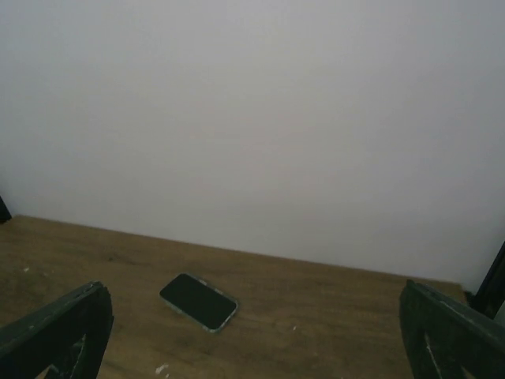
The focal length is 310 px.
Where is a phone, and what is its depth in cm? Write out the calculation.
Location: (188, 295)
Opposite edges: (188, 316), (208, 285)
Apparent size = √((208 - 188)² + (316 - 285)²) = 37 px
Actual size ≈ 6.9 cm
Distance from the camera = focal length · actual size / apparent size = 310 · 6.9 / 37 = 57.8 cm
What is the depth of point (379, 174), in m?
0.526
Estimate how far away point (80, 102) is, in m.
0.607
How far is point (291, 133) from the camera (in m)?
0.528
